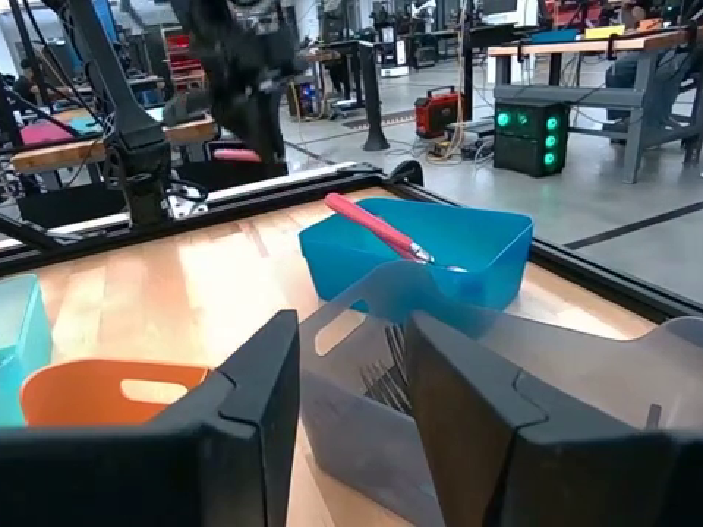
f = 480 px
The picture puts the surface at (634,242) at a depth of 2.49 m.
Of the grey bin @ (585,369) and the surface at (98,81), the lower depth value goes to the grey bin @ (585,369).
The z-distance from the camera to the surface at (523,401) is 0.07 m.
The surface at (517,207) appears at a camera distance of 3.12 m.
